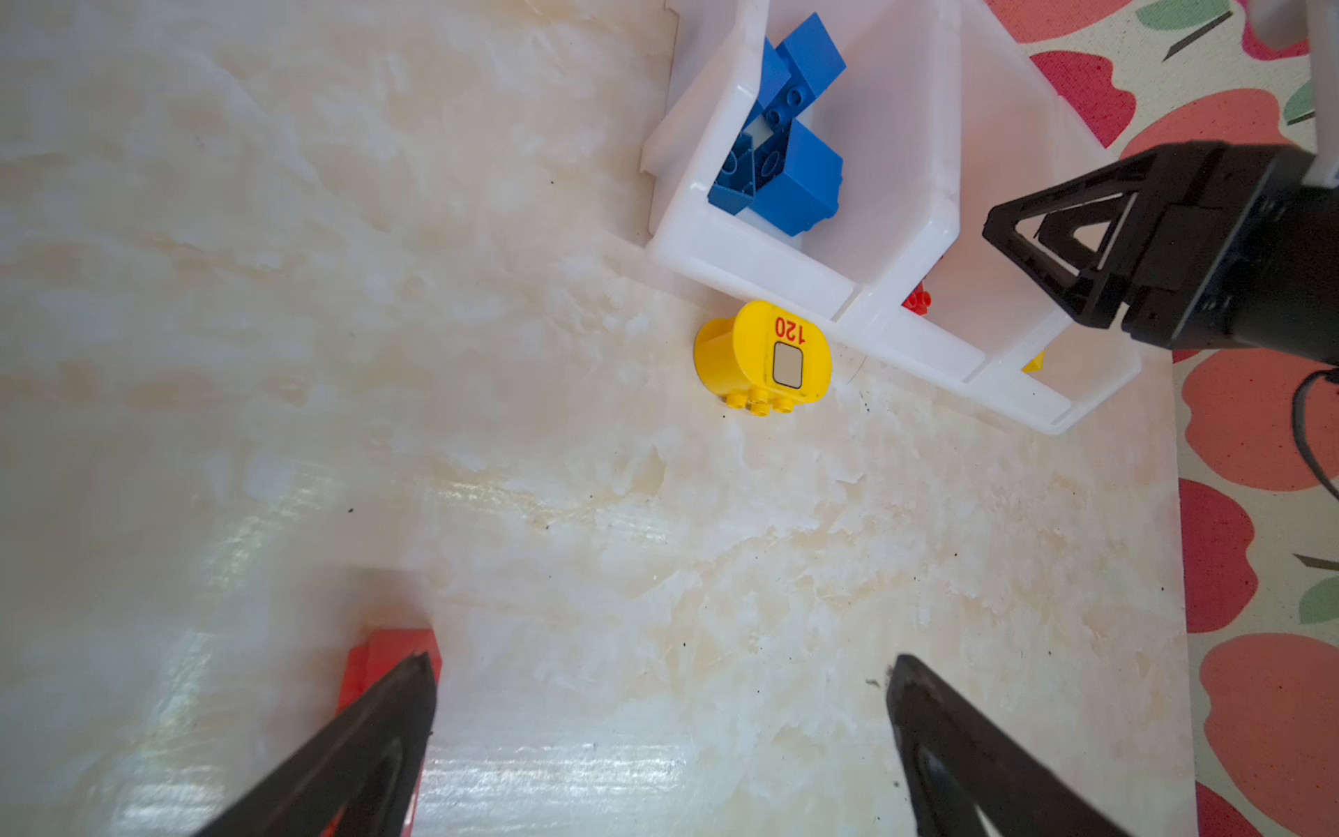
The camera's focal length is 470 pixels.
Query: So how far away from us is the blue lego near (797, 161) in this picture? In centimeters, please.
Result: 23.4 cm
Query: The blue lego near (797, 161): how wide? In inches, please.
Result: 2.0 in
